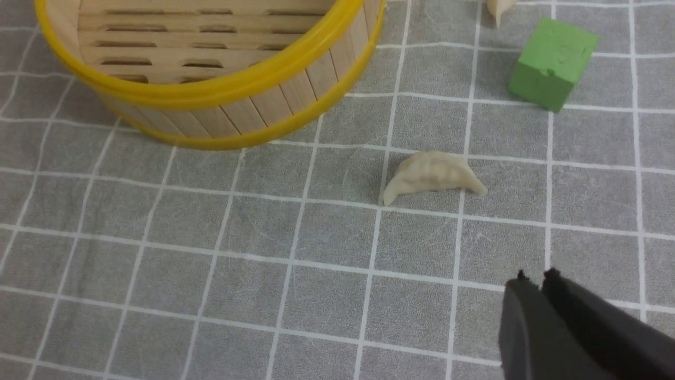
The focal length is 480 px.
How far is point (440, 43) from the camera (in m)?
0.324
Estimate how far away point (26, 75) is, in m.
0.367
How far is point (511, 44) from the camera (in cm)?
31.8
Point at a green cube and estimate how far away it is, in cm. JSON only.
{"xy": [561, 45], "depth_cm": 27.3}
